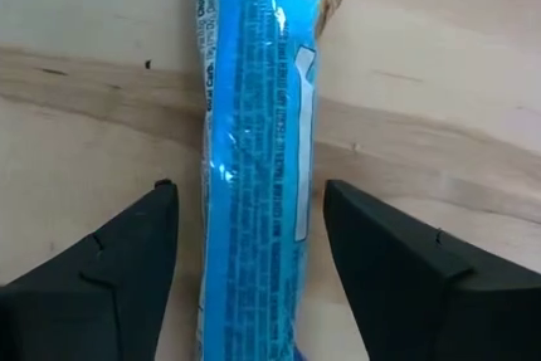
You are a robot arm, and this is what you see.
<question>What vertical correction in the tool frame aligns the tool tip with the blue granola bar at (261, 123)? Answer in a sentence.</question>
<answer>For the arm to point straight at the blue granola bar at (261, 123), its up/down shift in the gripper's own frame is 2.5 cm up.</answer>
